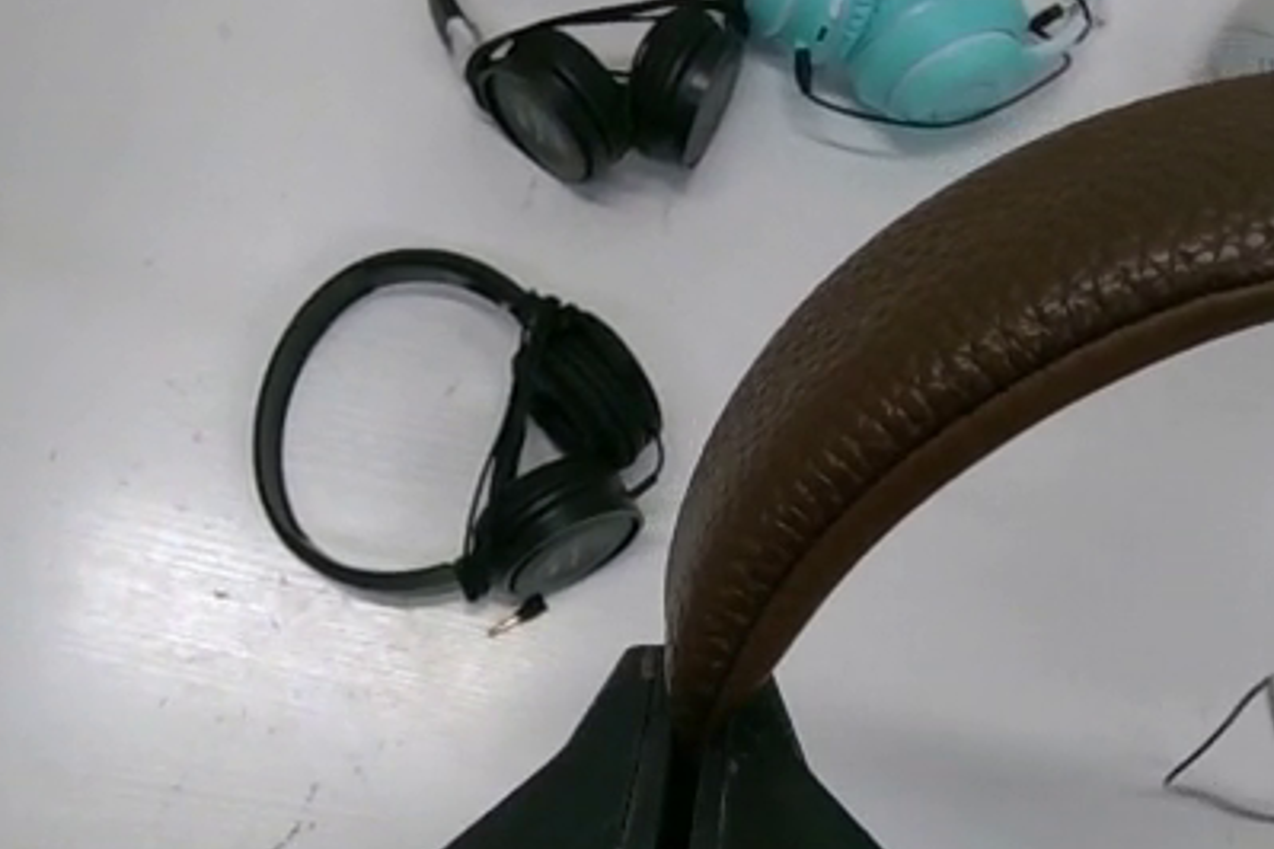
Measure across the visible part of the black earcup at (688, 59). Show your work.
True span ~ 6.9 cm
Opposite edges: (656, 157), (706, 6)
Span in pixels = sqrt((706 - 656)**2 + (157 - 6)**2) = 159 px
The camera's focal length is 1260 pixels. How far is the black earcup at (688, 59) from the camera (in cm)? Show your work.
Depth = focal length * true span / span in pixels = 1260 * 6.9 / 159 = 54.7 cm
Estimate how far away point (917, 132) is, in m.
0.635
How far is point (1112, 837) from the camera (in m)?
0.596
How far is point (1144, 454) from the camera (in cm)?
63.3
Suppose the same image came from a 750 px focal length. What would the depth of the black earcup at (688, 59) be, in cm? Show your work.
Depth = focal length * true span / span in pixels = 750 * 6.9 / 159 = 32.5 cm
